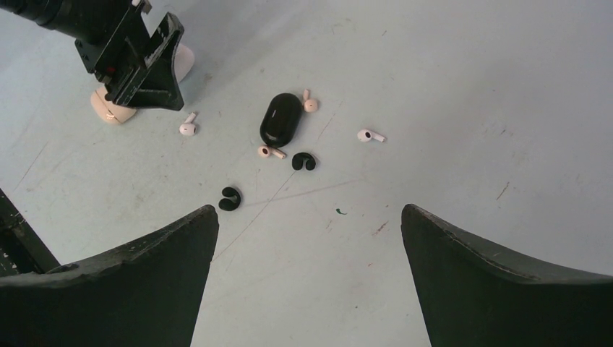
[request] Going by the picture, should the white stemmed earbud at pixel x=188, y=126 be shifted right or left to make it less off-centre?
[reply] Right.
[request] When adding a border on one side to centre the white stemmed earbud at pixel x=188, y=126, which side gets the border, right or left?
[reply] Left.
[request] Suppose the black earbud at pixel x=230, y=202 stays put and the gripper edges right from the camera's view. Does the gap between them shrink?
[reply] No.
